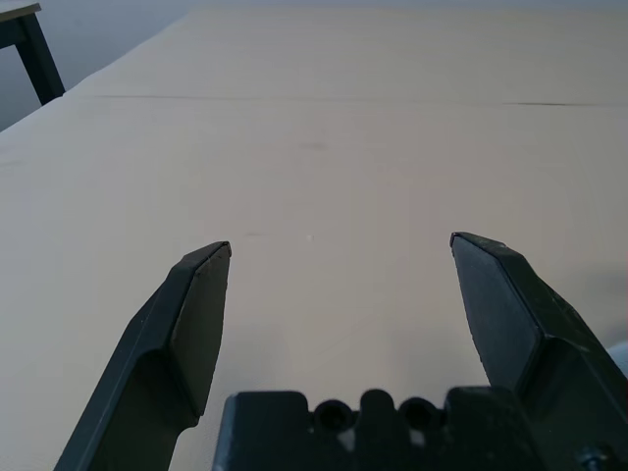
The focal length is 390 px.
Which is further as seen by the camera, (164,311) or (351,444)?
(164,311)

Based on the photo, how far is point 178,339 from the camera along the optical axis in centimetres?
8.0

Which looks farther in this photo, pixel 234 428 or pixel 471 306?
pixel 471 306

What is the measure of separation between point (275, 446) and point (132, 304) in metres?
0.151

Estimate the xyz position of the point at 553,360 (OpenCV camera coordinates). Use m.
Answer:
(0.047, 0.024, 0.076)

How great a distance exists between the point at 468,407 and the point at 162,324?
60 mm

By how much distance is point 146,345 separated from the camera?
7.6 centimetres

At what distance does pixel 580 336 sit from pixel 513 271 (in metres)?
0.020

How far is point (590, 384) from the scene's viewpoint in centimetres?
6.8

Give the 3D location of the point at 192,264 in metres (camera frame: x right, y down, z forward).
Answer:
(-0.031, 0.007, 0.099)

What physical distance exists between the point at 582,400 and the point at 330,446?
0.159ft

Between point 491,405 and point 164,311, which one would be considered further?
point 164,311

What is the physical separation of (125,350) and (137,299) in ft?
0.401

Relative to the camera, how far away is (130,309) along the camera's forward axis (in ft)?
0.596

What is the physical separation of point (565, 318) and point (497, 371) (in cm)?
2.1

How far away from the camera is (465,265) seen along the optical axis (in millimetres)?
111

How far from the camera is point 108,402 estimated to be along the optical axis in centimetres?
6.6

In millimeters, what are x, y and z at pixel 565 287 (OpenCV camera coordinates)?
(131, 26, 201)

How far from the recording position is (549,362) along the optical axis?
0.252 ft

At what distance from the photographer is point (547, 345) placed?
0.075 metres

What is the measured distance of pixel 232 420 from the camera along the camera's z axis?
2.40 inches
